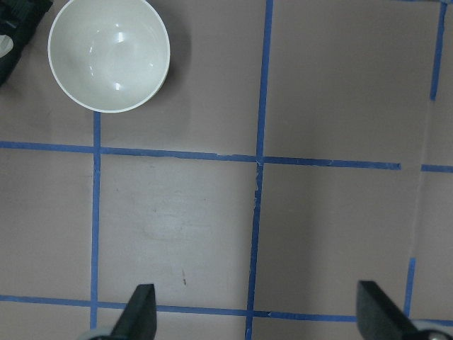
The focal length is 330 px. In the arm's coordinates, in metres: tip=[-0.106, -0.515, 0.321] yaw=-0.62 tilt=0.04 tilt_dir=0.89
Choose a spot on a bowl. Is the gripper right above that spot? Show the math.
Bowl: at (109, 45)
Going straight down, the gripper lands at: (238, 194)
Error right in the picture: about -0.180 m
Error up in the picture: about 0.217 m
Picture right, in the arm's axes = (cos(yaw), sin(yaw)) = (cos(-0.62), sin(-0.62)) = (0.814, -0.581)
Picture up, in the arm's axes = (-sin(yaw), cos(yaw)) = (0.581, 0.814)
Move = error right * picture right + error up * picture up = -0.180 * (0.814, -0.581) + 0.217 * (0.581, 0.814) = (-0.020, 0.281) m
New position = tip + move = (-0.106, -0.515) + (-0.020, 0.281) = (-0.126, -0.234) m
Distance to move = sqrt((-0.020)^2 + 0.281^2) = 0.282 m
Lined up (within 0.02 m)? 0.282 >= 0.02, so no
